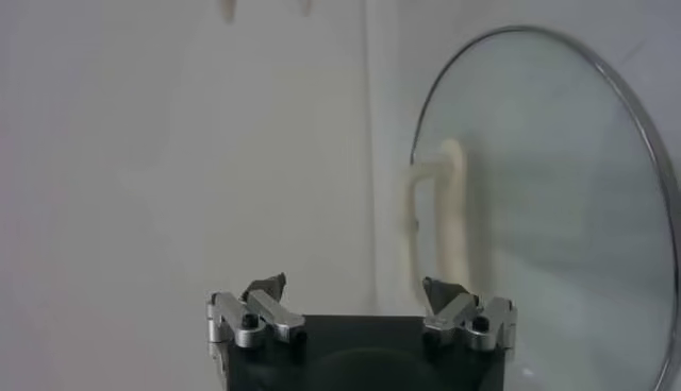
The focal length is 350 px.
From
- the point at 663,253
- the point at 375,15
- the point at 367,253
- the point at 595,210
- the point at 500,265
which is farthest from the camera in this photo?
the point at 367,253

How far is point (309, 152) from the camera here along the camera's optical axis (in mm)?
574

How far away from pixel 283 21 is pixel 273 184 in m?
0.255

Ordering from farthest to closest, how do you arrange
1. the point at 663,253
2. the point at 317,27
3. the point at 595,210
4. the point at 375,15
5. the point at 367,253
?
1. the point at 367,253
2. the point at 317,27
3. the point at 375,15
4. the point at 595,210
5. the point at 663,253

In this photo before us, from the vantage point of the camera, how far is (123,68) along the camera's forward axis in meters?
0.520

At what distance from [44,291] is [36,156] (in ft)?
0.696

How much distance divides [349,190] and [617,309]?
44.2 cm

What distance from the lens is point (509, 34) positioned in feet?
0.761

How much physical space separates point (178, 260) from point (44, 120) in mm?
286

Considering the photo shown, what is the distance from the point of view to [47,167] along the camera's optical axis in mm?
526

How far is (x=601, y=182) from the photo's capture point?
0.177 meters

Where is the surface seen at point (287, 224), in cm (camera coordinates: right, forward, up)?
(-9.1, 58.6, -4.6)

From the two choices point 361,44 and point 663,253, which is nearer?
point 663,253

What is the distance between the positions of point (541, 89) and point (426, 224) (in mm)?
181

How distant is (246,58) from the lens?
21.34 inches

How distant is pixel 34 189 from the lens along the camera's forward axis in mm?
528

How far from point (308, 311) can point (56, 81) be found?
0.529m

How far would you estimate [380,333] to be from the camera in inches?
6.09

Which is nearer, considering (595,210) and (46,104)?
(595,210)

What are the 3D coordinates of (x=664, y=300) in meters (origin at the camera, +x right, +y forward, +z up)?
(0.141, 0.152, -0.045)

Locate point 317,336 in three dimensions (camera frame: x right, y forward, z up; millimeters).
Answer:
(-11, 152, -60)

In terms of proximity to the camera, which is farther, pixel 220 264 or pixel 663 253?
pixel 220 264

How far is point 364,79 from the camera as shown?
566 millimetres
